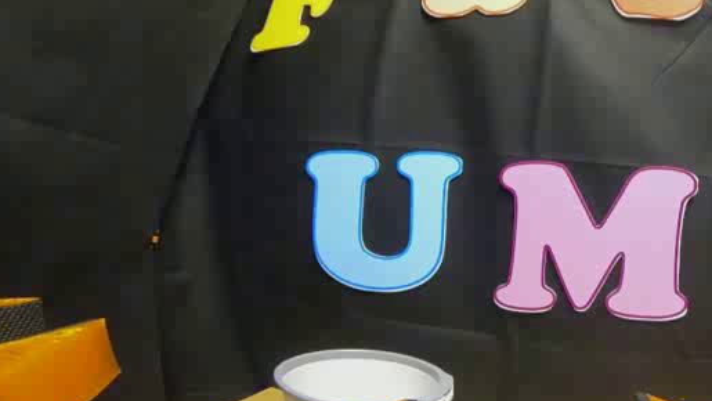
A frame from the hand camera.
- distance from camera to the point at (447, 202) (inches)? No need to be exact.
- Looks like 33 inches.
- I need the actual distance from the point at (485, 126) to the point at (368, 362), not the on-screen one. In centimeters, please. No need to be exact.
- Approximately 53 centimeters.
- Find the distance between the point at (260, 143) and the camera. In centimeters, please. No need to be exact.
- Estimated at 107 centimeters.
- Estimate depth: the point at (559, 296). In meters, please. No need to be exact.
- Roughly 0.70 meters from the viewpoint.
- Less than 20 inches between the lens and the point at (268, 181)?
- Nope.
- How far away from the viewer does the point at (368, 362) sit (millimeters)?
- Around 562 millimeters.
